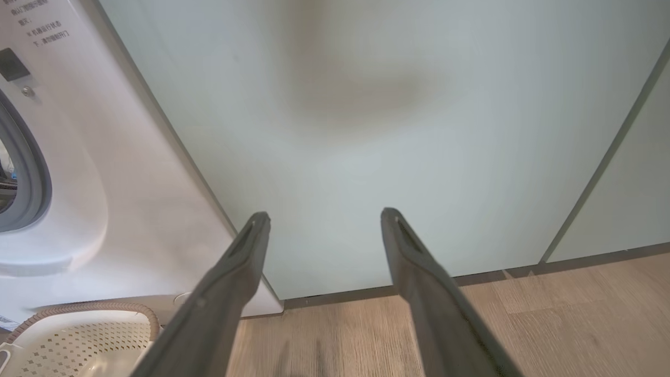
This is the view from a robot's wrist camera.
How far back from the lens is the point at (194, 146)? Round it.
23 centimeters
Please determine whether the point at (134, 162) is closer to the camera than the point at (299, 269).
yes
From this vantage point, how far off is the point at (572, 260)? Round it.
51 centimeters
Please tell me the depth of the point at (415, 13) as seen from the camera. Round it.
18 centimeters
